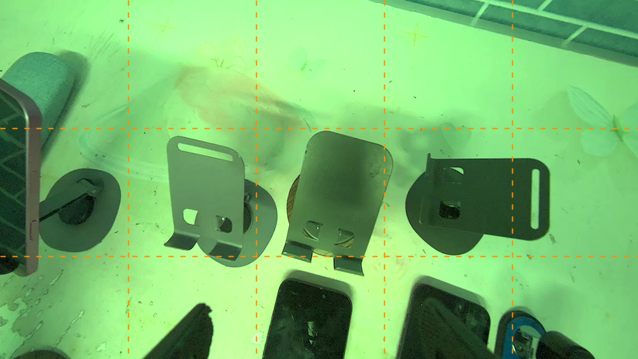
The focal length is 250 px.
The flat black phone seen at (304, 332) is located 17 centimeters from the end effector's fingertips.
